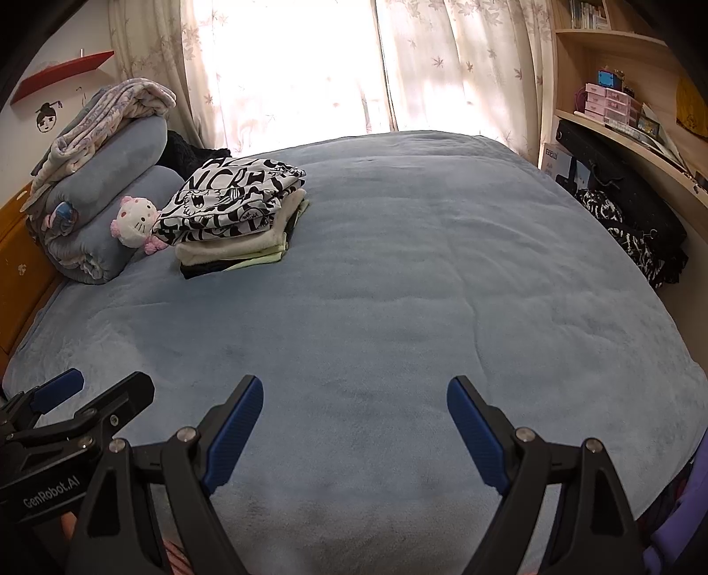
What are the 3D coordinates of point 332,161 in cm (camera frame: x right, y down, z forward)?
(-7.6, -51.2, 88.5)

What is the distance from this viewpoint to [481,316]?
30.9cm

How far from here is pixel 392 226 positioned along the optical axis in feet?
1.640

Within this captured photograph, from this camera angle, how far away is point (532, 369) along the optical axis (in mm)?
241

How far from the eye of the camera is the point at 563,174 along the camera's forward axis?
888 mm

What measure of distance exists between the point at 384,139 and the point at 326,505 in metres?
1.280

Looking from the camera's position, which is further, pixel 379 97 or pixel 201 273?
pixel 379 97

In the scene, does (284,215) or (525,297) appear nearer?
(525,297)

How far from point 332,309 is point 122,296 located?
0.600 m

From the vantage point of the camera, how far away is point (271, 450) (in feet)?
0.730

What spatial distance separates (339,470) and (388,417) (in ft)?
0.226

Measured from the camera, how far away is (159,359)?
1.114ft

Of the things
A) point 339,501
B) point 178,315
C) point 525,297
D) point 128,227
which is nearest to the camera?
point 339,501

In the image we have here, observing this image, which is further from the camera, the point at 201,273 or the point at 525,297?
the point at 201,273

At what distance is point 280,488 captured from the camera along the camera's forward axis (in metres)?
0.193

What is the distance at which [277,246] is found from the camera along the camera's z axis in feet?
1.557

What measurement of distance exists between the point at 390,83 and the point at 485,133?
0.539 m

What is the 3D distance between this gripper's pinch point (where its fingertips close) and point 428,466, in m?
0.140

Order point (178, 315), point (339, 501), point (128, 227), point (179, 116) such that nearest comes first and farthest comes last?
point (339, 501) → point (178, 315) → point (128, 227) → point (179, 116)

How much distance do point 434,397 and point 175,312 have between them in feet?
1.482

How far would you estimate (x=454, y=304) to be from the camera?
0.331 m

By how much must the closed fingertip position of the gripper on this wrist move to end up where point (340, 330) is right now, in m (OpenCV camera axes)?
(-0.016, -0.002, 0.199)

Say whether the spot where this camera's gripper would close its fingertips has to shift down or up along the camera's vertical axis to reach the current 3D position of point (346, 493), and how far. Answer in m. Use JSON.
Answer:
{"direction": "down", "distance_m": 0.125}

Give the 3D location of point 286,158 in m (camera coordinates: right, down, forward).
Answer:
(-0.302, -0.656, 1.076)

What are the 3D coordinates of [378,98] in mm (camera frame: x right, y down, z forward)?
(122, -992, 1038)

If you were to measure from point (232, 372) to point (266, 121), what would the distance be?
132.9 cm

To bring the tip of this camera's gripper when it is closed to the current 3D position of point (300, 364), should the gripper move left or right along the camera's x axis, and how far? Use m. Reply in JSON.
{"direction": "left", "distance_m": 0.062}
